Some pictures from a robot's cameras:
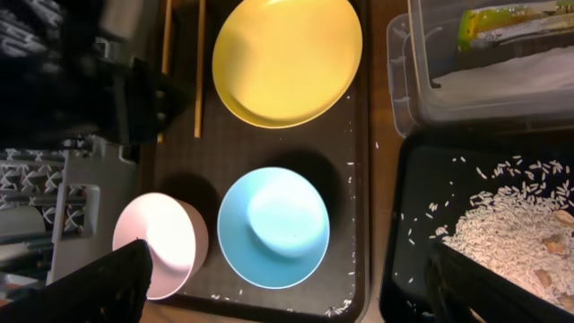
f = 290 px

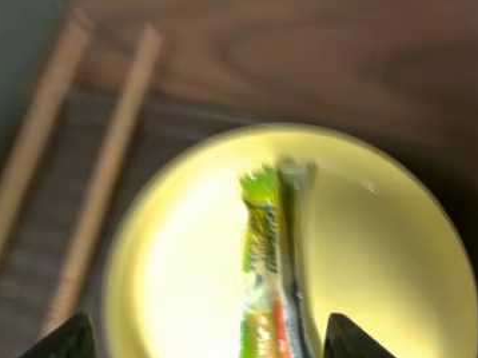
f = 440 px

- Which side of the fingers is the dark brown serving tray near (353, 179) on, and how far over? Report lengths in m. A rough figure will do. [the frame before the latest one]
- 0.07 meters to the right.
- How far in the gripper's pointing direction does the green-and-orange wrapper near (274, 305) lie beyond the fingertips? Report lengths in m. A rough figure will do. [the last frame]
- 0.12 meters.
